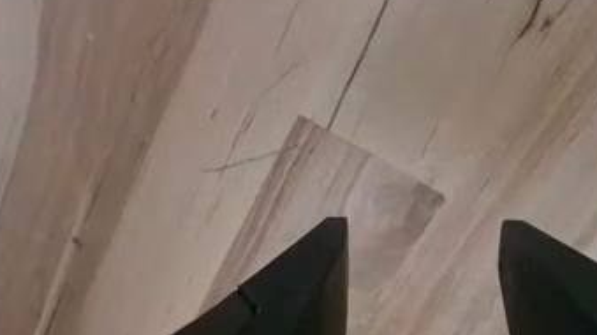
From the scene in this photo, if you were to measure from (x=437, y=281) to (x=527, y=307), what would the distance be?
0.07 m

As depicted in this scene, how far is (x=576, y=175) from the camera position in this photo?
134mm

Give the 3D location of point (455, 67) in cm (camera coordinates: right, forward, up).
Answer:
(3.8, 13.3, 2.4)

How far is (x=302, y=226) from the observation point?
0.16 m

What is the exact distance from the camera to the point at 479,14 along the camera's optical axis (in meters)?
0.13

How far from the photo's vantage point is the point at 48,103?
165 mm

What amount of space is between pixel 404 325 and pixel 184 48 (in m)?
0.10

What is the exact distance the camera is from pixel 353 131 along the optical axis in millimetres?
145

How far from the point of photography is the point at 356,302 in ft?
0.53

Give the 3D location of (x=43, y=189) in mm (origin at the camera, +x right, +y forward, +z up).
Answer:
(-73, 175, -6)

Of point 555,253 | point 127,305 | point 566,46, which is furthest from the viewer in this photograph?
point 127,305

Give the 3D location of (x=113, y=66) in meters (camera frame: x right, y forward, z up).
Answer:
(-0.048, 0.156, 0.027)

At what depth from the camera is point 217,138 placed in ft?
0.51

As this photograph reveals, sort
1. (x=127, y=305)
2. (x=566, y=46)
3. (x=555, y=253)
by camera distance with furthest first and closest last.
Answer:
(x=127, y=305)
(x=566, y=46)
(x=555, y=253)

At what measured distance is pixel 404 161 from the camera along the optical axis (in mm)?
144

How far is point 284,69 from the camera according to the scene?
0.14m

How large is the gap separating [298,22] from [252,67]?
0.055 ft

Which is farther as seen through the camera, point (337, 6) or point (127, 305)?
point (127, 305)

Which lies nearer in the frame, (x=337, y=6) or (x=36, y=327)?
(x=337, y=6)

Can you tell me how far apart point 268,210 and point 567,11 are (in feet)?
0.30

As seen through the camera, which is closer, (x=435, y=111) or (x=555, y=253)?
(x=555, y=253)

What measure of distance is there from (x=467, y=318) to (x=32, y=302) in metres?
0.13

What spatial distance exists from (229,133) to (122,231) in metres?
0.05
